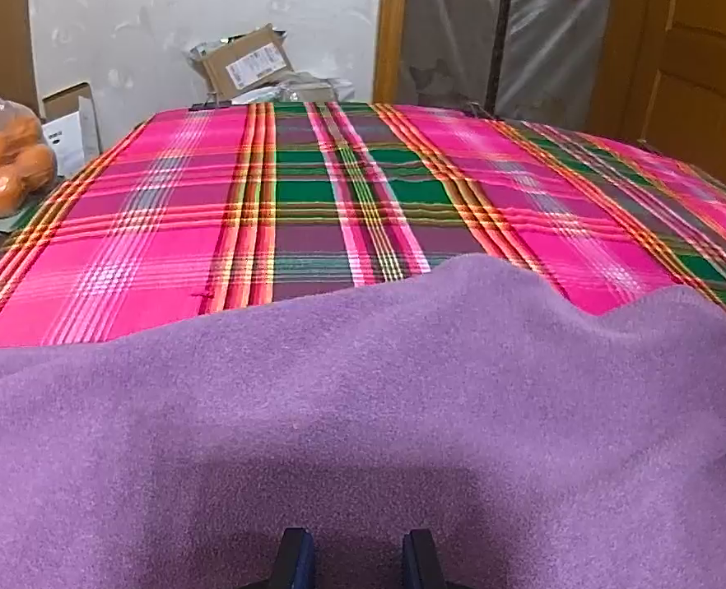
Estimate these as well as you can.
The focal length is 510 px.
> Is the distance from the camera to the point at column 635, row 115 smaller than the distance from the camera to the point at column 59, row 532?
Options: No | Yes
No
> In the actual world, the point at column 635, row 115 is how far from the point at column 29, row 484?
Options: 101.0 centimeters | 58.8 centimeters | 173.4 centimeters | 297.9 centimeters
173.4 centimeters
> what depth is the point at column 107, row 521 at
Options: 17.6 centimeters | 7.2 centimeters | 11.3 centimeters
11.3 centimeters
> depth from camera for the point at column 29, row 484
Options: 5.9 centimeters | 11.8 centimeters | 1.5 centimeters | 2.9 centimeters
11.8 centimeters
> Of the point at column 291, row 160 and the point at column 197, row 191, which lies nearer to the camera?
Options: the point at column 197, row 191 | the point at column 291, row 160
the point at column 197, row 191
